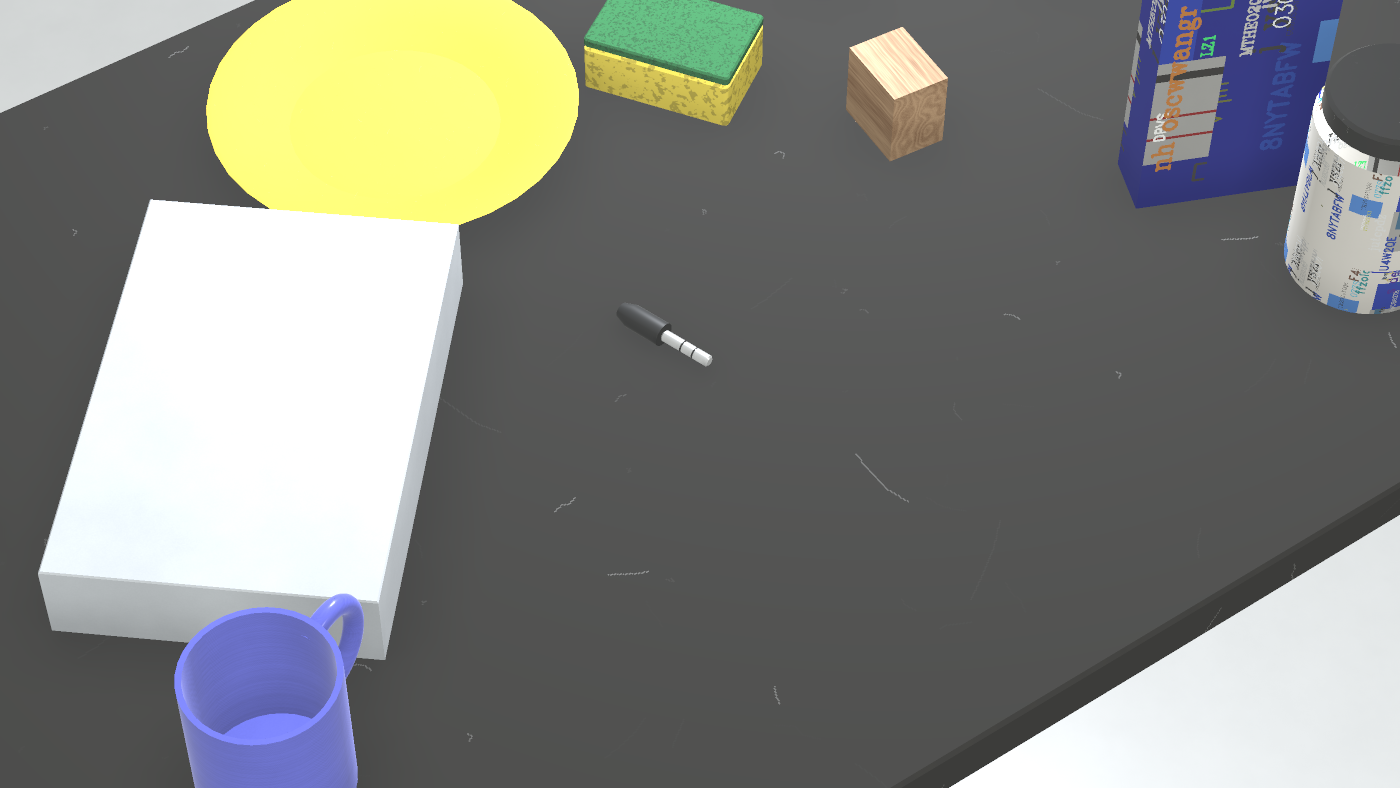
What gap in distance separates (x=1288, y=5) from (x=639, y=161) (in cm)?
36.0

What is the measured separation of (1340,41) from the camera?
5.951ft

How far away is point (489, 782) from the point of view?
148.6cm

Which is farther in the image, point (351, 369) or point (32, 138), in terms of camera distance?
point (32, 138)

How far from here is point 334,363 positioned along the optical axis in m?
1.591

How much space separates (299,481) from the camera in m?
1.542

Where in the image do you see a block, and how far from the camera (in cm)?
(896,93), 171.7 cm

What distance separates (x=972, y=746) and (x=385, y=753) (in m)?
0.275

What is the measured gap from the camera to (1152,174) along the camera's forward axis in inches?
67.26

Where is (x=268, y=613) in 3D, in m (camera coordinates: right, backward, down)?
(-0.195, -1.446, 0.099)

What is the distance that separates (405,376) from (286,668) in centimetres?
17.9

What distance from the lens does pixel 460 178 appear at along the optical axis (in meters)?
1.734

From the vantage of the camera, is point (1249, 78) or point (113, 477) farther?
point (1249, 78)

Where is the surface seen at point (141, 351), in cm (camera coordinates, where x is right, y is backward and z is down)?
(-27.8, -159.5, -2.1)

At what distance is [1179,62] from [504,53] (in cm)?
38.3

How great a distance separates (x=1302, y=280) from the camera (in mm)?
1679

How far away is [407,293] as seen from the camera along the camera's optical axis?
1.622m

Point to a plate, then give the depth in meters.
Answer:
[393, 107], 1.769 meters
